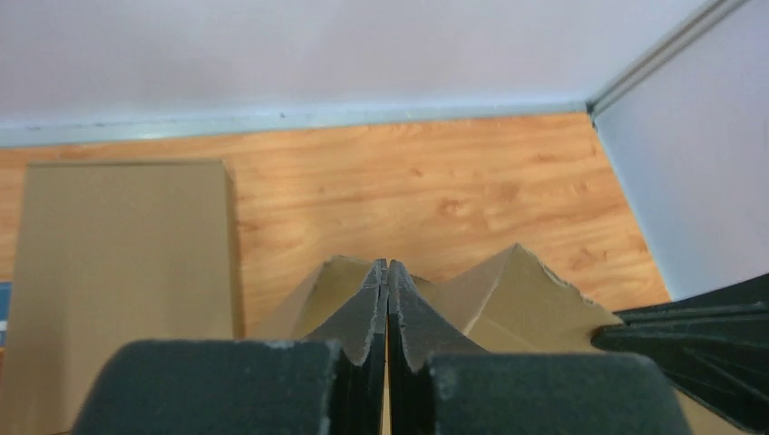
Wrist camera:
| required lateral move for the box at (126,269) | left |
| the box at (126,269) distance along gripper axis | 12.2 cm |
